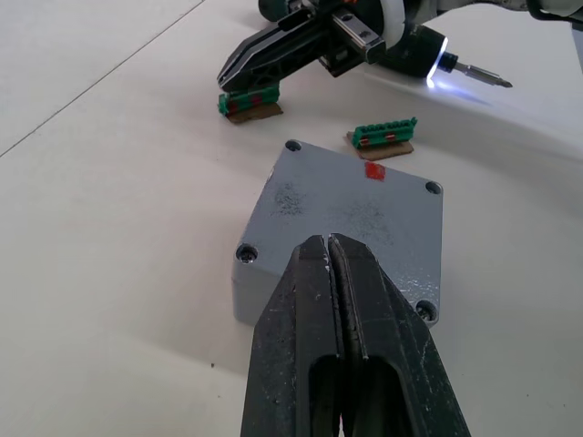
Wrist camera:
1. Find the distance between the lid at [360, 207] and the camera. I need it in cm. Round it.
15 centimeters
2. Find the distance between the electric screwdriver at [428, 57] and the camera. I need it in cm. Round it.
27 centimeters
3. Find the distance between the point at [252, 45] and the camera. I need it in cm. Round it.
23 centimeters
4. Find the distance between the point at [297, 231] and the camera. I need it in cm. Round it.
13 centimeters
